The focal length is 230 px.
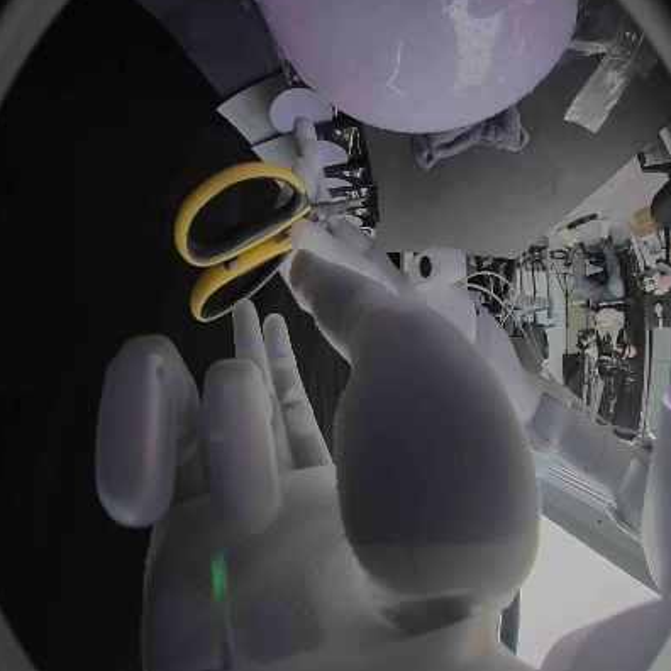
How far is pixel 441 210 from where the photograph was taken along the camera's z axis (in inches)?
17.29

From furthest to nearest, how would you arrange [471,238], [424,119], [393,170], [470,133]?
[471,238]
[393,170]
[470,133]
[424,119]

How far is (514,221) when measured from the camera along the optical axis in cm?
40.5

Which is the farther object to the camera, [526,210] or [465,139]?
[526,210]

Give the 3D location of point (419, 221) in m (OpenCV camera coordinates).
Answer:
(0.193, -0.215, 0.488)

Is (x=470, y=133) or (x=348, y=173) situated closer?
(x=470, y=133)

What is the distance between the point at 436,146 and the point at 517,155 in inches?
6.39

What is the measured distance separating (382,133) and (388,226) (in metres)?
0.254

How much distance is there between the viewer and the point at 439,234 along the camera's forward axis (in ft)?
1.748

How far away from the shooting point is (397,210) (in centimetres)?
46.4

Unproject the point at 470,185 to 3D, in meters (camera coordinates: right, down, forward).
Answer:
(0.247, -0.227, 0.349)

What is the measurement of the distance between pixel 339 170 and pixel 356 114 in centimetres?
27.7

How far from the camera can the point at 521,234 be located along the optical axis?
1.445ft

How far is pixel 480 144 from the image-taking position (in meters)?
0.262

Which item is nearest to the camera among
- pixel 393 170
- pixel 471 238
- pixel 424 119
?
pixel 424 119

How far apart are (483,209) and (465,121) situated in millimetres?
401

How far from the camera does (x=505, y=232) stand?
0.454m

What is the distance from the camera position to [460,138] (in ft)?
0.764

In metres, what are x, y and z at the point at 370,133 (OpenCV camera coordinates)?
(0.049, -0.238, 0.285)

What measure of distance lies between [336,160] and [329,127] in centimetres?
6.2

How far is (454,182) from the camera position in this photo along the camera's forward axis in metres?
0.350
